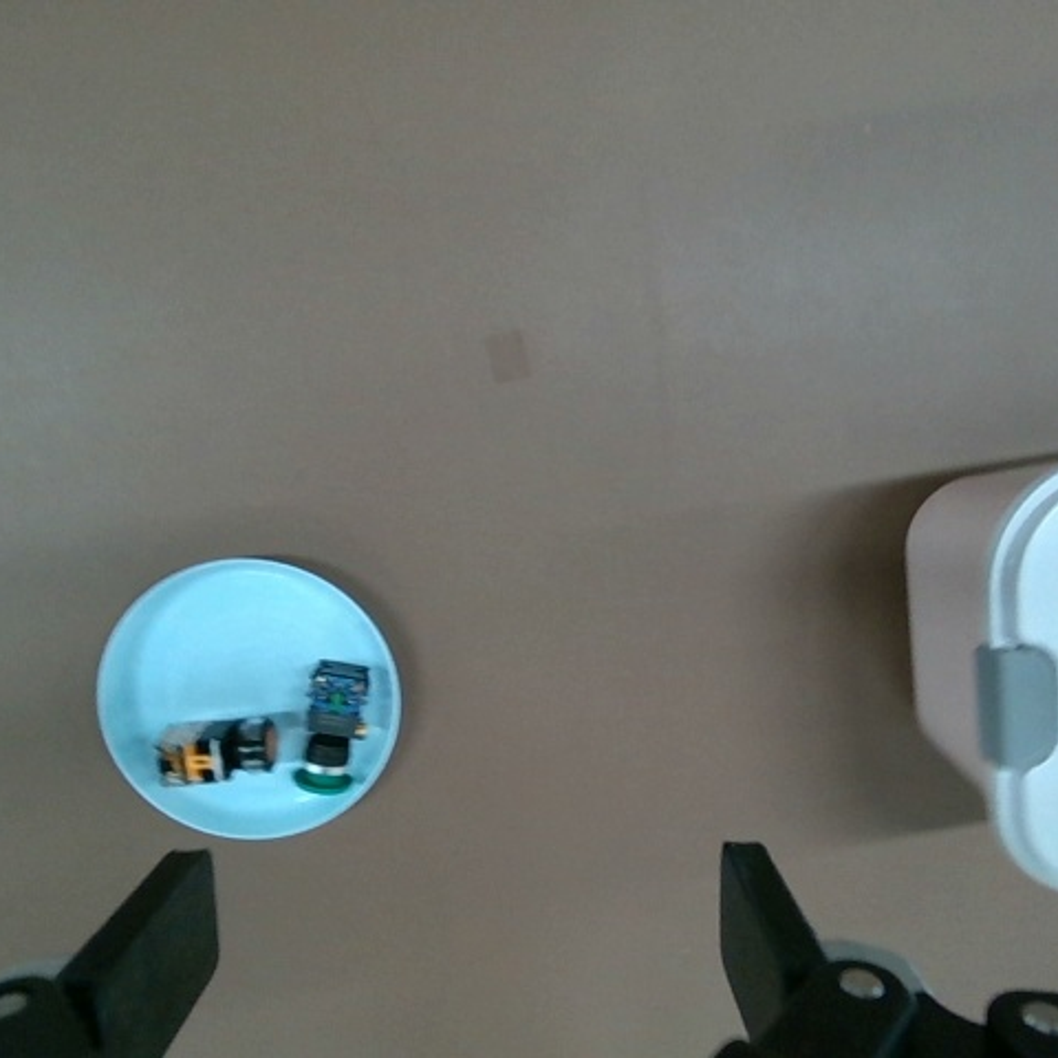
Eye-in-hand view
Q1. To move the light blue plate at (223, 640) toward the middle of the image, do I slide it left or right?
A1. right

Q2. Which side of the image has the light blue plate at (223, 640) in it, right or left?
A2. left

